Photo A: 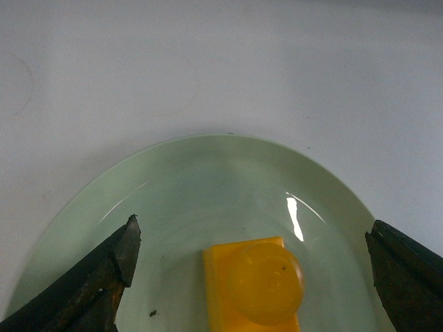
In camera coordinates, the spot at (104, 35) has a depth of 18.5 centimetres.
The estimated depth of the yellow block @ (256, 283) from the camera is 9.0 centimetres.
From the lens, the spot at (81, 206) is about 13.1 centimetres away.
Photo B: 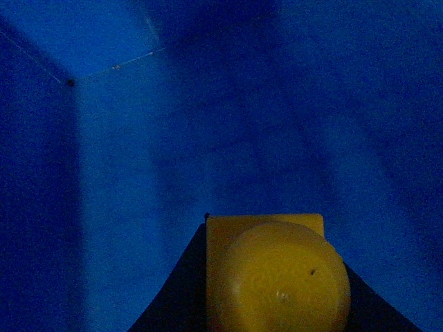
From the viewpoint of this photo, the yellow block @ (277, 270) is 6.0 centimetres away.
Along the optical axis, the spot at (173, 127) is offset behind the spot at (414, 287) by 5.7 centimetres.
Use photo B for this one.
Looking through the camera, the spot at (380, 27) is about 19.8 centimetres away.
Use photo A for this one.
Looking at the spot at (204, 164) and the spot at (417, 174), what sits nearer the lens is the spot at (204, 164).
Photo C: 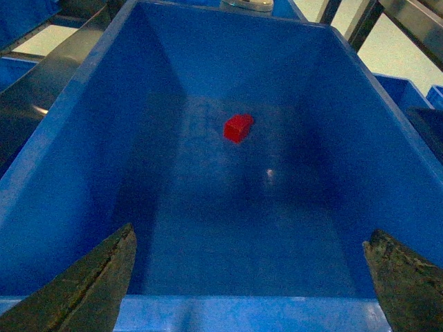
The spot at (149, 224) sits 36.8 centimetres from the camera.
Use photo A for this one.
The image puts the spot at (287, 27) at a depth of 22.2 centimetres.
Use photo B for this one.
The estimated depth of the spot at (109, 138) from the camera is 20.8 centimetres.
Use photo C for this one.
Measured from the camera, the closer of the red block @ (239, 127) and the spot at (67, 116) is the spot at (67, 116).
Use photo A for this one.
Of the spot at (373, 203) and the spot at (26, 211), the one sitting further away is the spot at (373, 203).
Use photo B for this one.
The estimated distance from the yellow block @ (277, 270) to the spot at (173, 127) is 15.9 centimetres.
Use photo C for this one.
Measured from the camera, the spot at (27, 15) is 71.3 centimetres away.
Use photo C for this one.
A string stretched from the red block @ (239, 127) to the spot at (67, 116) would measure 29.2 centimetres.
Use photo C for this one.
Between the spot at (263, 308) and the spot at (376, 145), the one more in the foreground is the spot at (263, 308).
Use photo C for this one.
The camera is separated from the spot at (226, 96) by 58.0 centimetres.
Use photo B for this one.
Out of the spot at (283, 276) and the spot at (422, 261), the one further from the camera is the spot at (422, 261).
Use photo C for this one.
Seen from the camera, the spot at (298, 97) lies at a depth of 58.9 centimetres.
